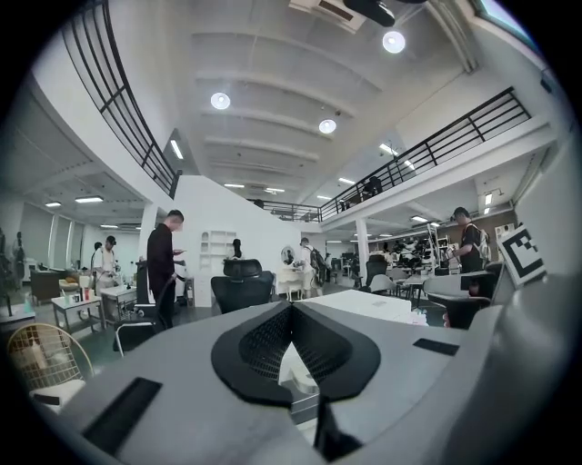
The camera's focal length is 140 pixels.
What's the camera depth reading for pixel 293,139? Give it in meters.
Relative to the camera, pixel 293,139 sits at a depth of 5.64 m.
What's the camera depth reading for pixel 410,215? Give it in meters.
Relative to the camera, pixel 410,215 sits at a depth of 4.53 m.
What's the camera depth reading for pixel 172,201? Give it in meters.
Relative to the camera, pixel 172,201 sits at a depth of 3.28 m.
